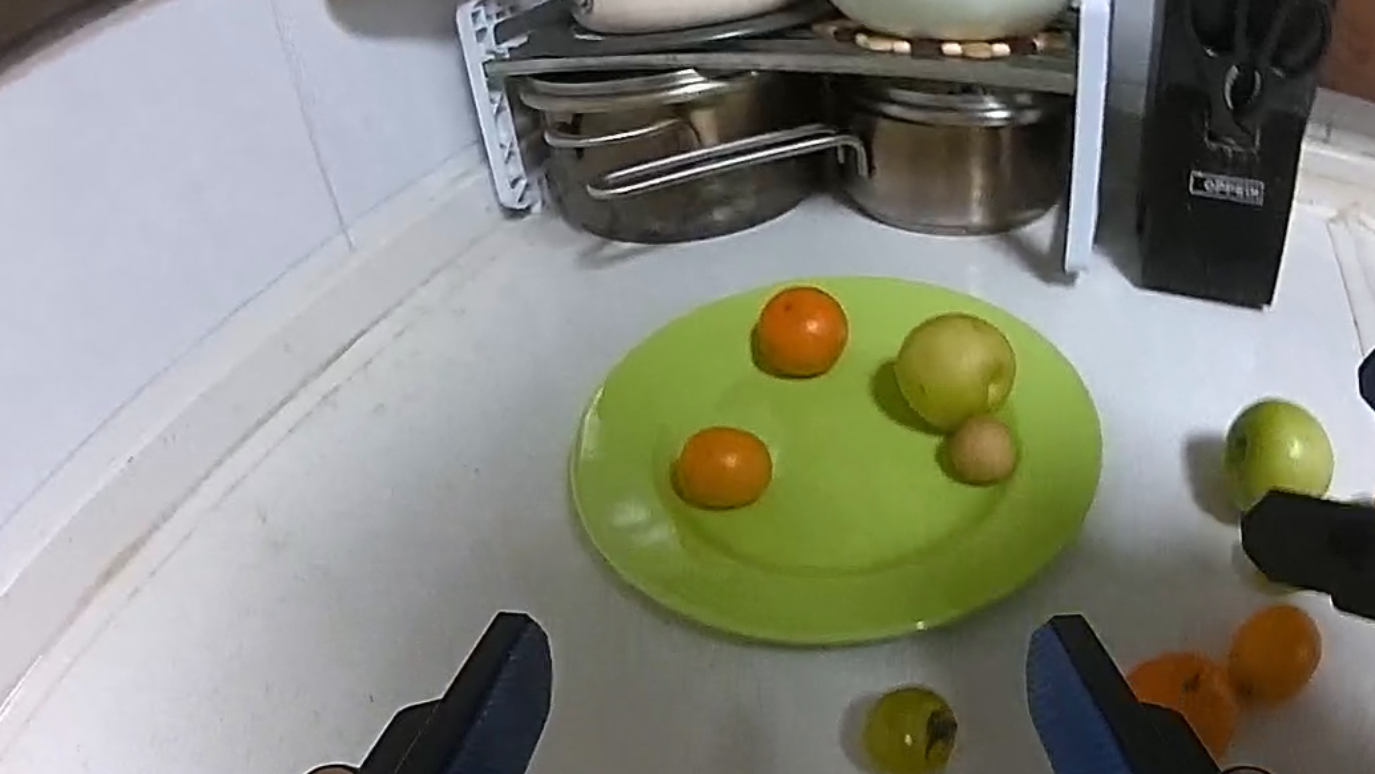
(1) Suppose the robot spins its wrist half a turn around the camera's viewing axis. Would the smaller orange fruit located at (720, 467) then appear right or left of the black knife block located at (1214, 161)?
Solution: right
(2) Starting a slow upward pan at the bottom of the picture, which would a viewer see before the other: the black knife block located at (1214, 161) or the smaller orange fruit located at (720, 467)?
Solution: the smaller orange fruit
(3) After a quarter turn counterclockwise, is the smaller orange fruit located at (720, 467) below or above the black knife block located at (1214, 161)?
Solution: below
